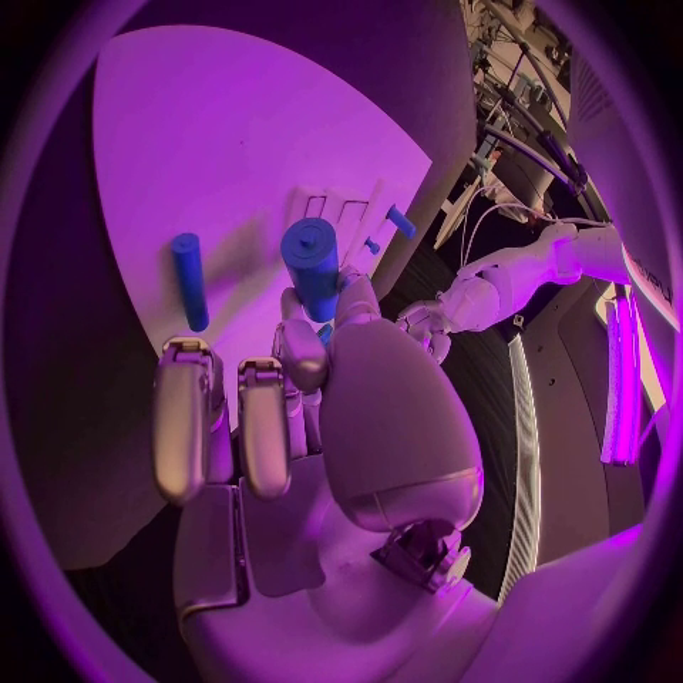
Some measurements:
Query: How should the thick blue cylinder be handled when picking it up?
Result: Grip its sides gently but firmly.
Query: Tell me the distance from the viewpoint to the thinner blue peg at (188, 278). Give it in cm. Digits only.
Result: 7.8
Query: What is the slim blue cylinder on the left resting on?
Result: It is on the pale surface, which looks purple under the lighting.
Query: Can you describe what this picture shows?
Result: A robotic hand reaches toward blue cylindrical pieces on a pale surface under purple light, with another robotic hand off to the right.
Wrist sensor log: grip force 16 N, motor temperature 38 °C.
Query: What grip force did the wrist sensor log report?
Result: The reported grip force was 16 N.
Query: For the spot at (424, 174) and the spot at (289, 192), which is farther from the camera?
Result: spot at (424, 174)
